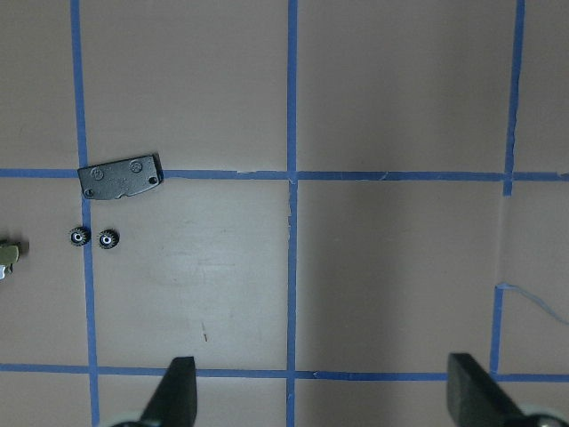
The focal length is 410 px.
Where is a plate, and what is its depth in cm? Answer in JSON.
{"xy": [122, 178], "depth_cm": 46.4}
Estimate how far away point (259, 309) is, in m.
0.489
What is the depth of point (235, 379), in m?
0.500
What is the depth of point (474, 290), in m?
0.480
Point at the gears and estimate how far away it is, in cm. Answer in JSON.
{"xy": [79, 236], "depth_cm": 47.7}
